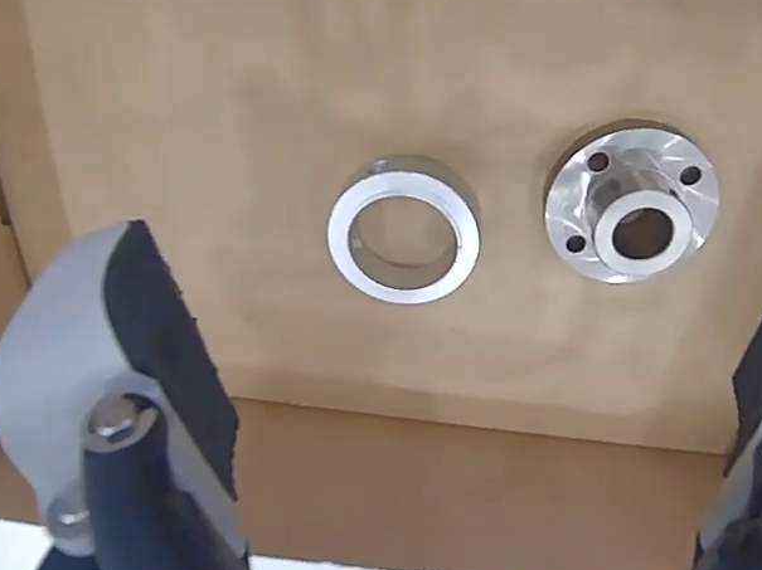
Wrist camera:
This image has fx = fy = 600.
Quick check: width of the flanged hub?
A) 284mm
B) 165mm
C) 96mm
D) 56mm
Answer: D
